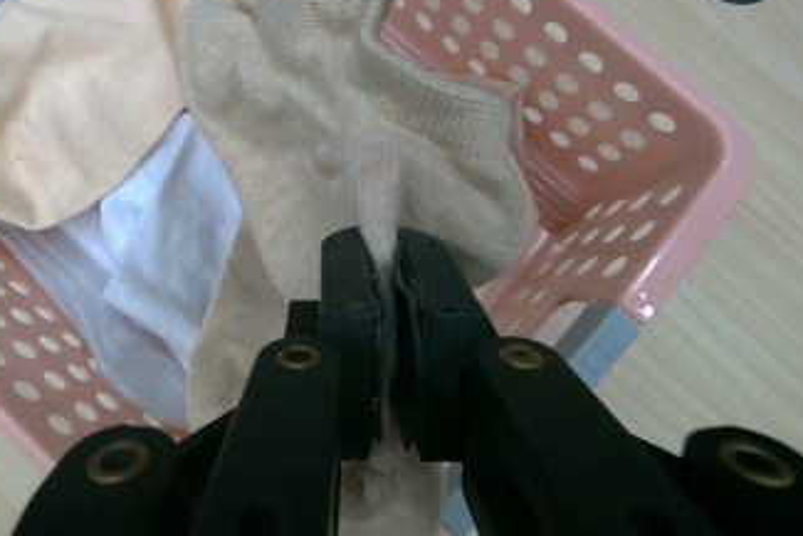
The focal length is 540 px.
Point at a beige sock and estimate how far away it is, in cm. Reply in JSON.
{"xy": [55, 104], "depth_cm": 22.1}
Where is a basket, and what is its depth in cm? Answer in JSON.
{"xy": [638, 166], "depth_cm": 19.7}
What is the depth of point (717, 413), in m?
0.233
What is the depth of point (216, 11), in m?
0.141
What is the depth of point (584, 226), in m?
0.215
